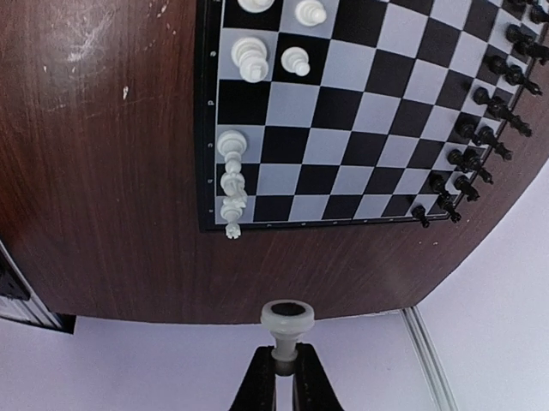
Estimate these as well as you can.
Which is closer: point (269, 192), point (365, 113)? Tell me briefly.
Going with point (365, 113).
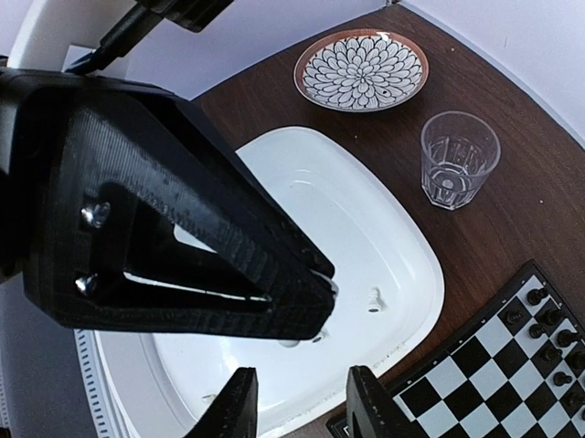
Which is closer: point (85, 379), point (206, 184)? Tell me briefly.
Going with point (206, 184).
